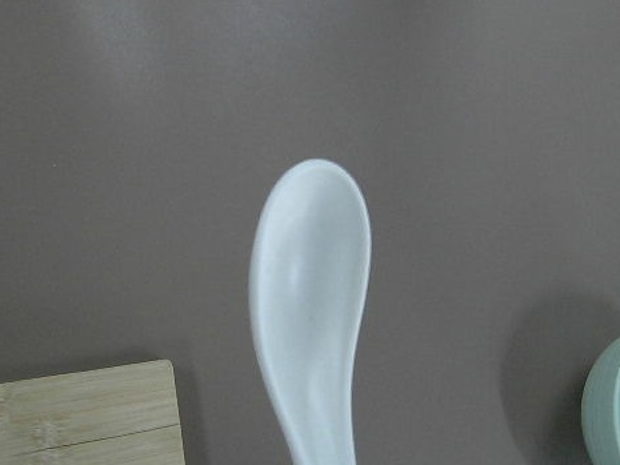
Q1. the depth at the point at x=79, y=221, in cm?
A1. Looks like 33.8 cm.

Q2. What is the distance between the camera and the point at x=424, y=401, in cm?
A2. Maybe 38.2 cm.

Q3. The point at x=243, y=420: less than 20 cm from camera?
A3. no

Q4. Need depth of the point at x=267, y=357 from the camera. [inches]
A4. About 6.0 in.

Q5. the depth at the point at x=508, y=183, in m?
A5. Around 0.446 m.

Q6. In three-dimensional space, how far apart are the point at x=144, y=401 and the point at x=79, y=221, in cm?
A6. They're about 10.4 cm apart.

